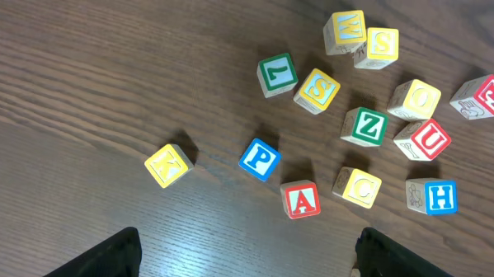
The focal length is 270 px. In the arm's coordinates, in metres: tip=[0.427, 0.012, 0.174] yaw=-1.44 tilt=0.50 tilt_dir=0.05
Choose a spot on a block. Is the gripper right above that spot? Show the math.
Block: pixel (301, 199)
Going straight down, the gripper lands at: (238, 189)
Gap right in the picture: about 0.058 m
Gap up in the picture: about -0.006 m
Picture right, in the arm's axes = (cos(yaw), sin(yaw)) = (cos(-1.44), sin(-1.44)) = (0.130, -0.991)
Picture up, in the arm's axes = (-sin(yaw), cos(yaw)) = (0.991, 0.130)
Move = gap right * picture right + gap up * picture up = 0.058 * (0.130, -0.991) + (-0.006) * (0.991, 0.130) = (0.002, -0.058) m
Goal = tip + move = (0.427, 0.012) + (0.002, -0.058) = (0.429, -0.046) m
Distance to move = sqrt(0.002^2 + (-0.058)^2) = 0.058 m
Lined up (within 0.02 m)? 0.058 >= 0.02, so no
